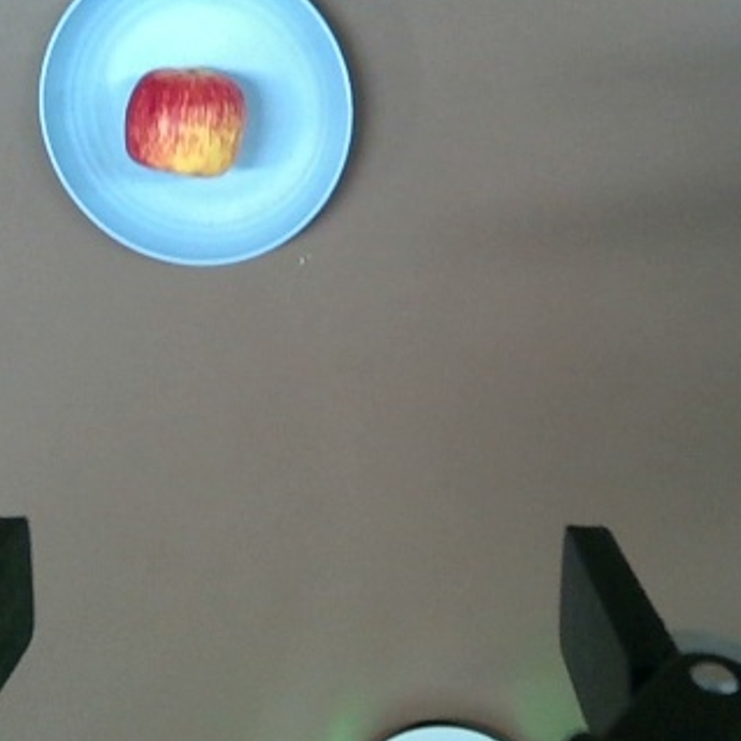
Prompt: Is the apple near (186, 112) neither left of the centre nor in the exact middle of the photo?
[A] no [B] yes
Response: A

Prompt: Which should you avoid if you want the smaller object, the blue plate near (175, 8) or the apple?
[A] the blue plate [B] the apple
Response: A

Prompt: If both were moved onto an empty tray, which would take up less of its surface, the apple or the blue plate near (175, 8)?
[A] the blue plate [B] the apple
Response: B

